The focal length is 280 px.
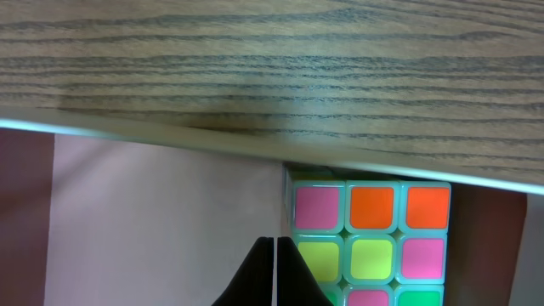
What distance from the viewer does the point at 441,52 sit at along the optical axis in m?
0.148

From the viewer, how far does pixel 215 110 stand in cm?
14.8

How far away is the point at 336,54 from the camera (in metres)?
0.147

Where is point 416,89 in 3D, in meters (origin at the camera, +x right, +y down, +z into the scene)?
(0.080, -0.034, 0.149)

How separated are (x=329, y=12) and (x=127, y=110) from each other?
11.9cm

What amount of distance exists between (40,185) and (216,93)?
101 millimetres

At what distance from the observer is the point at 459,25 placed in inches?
5.77

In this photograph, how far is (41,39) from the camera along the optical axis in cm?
14.3

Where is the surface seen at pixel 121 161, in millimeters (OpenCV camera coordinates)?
(-80, 5, 149)

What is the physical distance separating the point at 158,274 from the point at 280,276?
113mm

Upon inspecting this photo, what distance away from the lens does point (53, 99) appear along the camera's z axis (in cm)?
14.6

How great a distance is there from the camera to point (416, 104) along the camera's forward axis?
0.491 ft

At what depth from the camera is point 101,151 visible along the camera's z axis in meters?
0.148

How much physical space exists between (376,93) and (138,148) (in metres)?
0.132

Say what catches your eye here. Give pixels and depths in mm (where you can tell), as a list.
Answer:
- container (154, 204): 150 mm
- colour cube (371, 247)
